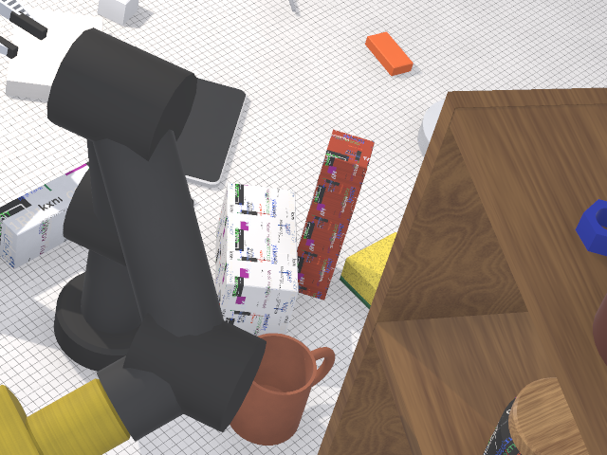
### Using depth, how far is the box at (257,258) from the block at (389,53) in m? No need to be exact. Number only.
0.4

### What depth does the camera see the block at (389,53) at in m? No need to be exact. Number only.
1.8

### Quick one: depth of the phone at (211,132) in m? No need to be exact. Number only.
1.7

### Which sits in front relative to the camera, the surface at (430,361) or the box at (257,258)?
surface at (430,361)

